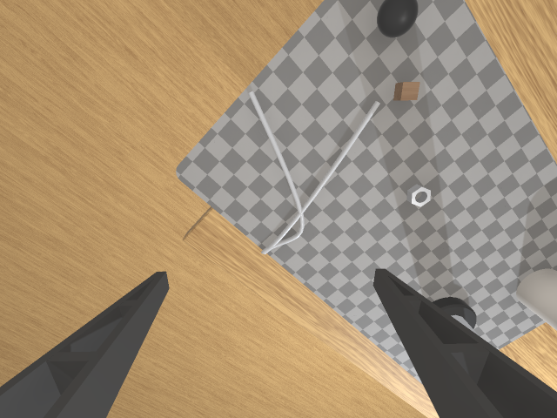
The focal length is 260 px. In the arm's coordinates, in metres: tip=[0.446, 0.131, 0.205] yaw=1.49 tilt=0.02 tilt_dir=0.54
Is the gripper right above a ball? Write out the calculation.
Ball: pixel (397, 16)
Going straight down, the gripper lands at: (269, 165)
Error right in the image ≈ 0.129 m
Error up in the image ≈ 0.155 m
Image right, in the arm's axes = (cos(yaw), sin(yaw)) = (cos(1.49), sin(1.49)) = (0.081, 0.997)
Image up, in the arm's axes = (-sin(yaw), cos(yaw)) = (-0.997, 0.081)
Move = error right × image right + error up × image up = 0.129 × (0.081, 0.997) + 0.155 × (-0.997, 0.081) = (-0.144, 0.141) m
New position = tip + move = (0.446, 0.131) + (-0.144, 0.141) = (0.302, 0.272) m
Length of the move = √((-0.144)² + 0.141²) = 0.202 m
Lined up (within 0.02 m)? 0.202 ≥ 0.02, so no
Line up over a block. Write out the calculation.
Block: pixel (406, 91)
Going straight down, the gripper lands at: (269, 165)
Error right in the image ≈ 0.159 m
Error up in the image ≈ 0.089 m
Image right, in the arm's axes = (cos(yaw), sin(yaw)) = (cos(1.49), sin(1.49)) = (0.081, 0.997)
Image up, in the arm's axes = (-sin(yaw), cos(yaw)) = (-0.997, 0.081)
Move = error right × image right + error up × image up = 0.159 × (0.081, 0.997) + 0.089 × (-0.997, 0.081) = (-0.076, 0.166) m
New position = tip + move = (0.446, 0.131) + (-0.076, 0.166) = (0.370, 0.297) m
Length of the move = √((-0.076)² + 0.166²) = 0.183 m
Lined up already (within 0.02 m)? 0.183 ≥ 0.02, so no
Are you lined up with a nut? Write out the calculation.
Nut: pixel (421, 198)
Going straight down, the gripper lands at: (269, 165)
Error right in the image ≈ 0.214 m
Error up in the image ≈ -0.049 m
Image right, in the arm's axes = (cos(yaw), sin(yaw)) = (cos(1.49), sin(1.49)) = (0.081, 0.997)
Image up, in the arm's axes = (-sin(yaw), cos(yaw)) = (-0.997, 0.081)
Move = error right × image right + error up × image up = 0.214 × (0.081, 0.997) + (-0.049) × (-0.997, 0.081) = (0.066, 0.209) m
New position = tip + move = (0.446, 0.131) + (0.066, 0.209) = (0.512, 0.340) m
Length of the move = √(0.066² + 0.209²) = 0.219 m
Lined up (within 0.02 m)? 0.219 ≥ 0.02, so no
